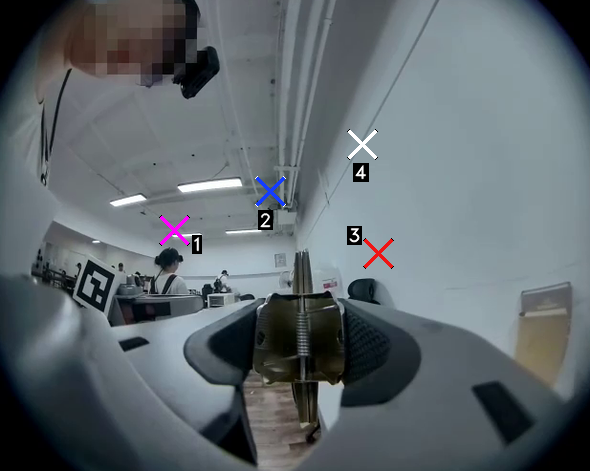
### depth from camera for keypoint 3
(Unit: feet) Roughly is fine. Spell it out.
Three feet

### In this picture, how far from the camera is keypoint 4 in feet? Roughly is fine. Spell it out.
Three feet

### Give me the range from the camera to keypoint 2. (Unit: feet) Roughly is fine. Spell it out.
Twelve feet

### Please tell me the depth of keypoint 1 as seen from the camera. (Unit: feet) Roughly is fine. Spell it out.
Seventeen feet

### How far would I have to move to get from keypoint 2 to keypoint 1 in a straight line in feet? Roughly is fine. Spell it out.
Sixteen feet

